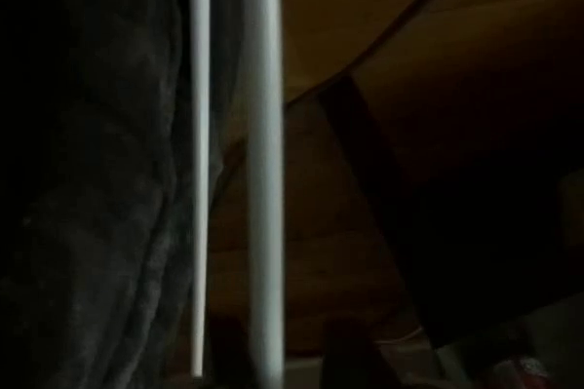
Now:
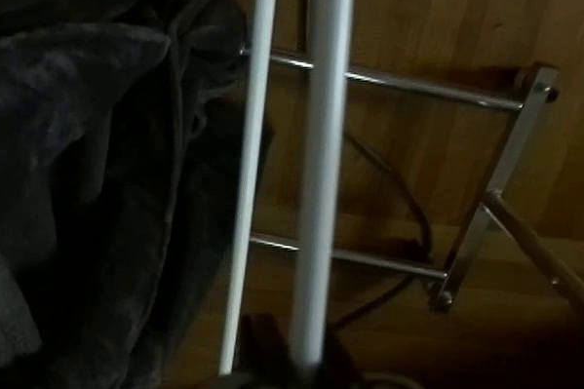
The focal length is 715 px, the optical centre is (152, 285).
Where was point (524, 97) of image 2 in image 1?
out of view
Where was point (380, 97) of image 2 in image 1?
out of view
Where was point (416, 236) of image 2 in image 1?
out of view
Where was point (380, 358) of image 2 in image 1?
[467, 43]
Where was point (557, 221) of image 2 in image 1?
out of view
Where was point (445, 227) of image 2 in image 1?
out of view
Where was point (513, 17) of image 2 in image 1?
out of view
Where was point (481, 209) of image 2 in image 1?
out of view
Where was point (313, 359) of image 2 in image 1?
on the gripper
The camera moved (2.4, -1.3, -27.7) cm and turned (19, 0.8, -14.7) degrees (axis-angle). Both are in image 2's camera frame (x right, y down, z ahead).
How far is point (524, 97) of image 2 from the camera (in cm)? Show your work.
Match in image 1: out of view, so can't triangulate
Estimated depth ~ 93.1 cm
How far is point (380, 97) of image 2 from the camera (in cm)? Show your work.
Match in image 1: out of view, so can't triangulate
Estimated depth ~ 104.7 cm
